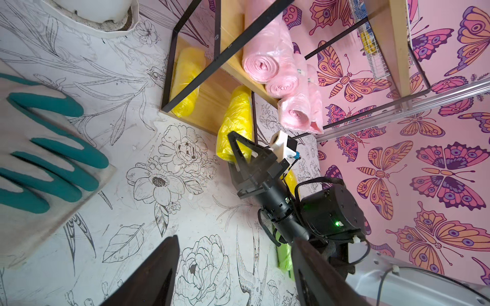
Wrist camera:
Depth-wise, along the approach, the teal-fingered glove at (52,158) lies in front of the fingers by 9.9 cm.
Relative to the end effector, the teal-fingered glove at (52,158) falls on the left.
